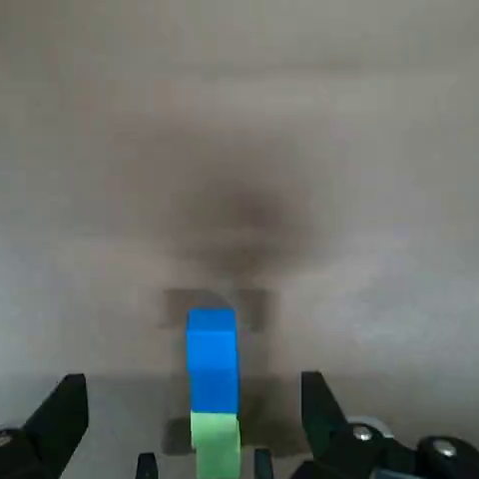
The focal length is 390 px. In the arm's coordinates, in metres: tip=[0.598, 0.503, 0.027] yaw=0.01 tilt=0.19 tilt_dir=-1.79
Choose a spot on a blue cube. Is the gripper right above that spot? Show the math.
Blue cube: pixel (213, 358)
Going straight down, the gripper lands at: (197, 376)
Gap right in the image ≈ 0.007 m
Gap up in the image ≈ 0.019 m
Image right, in the arm's axes = (cos(yaw), sin(yaw)) = (cos(0.01), sin(0.01)) = (1.000, 0.010)
Image up, in the arm's axes = (-sin(yaw), cos(yaw)) = (-0.010, 1.000)
Move = gap right × image right + gap up × image up = 0.007 × (1.000, 0.010) + 0.019 × (-0.010, 1.000) = (0.007, 0.019) m
Goal = tip + move = (0.598, 0.503) + (0.007, 0.019) = (0.605, 0.522) m
Length of the move = √(0.007² + 0.019²) = 0.02025 m
Lined up (within 0.02 m)? 0.02025 ≥ 0.02, so no
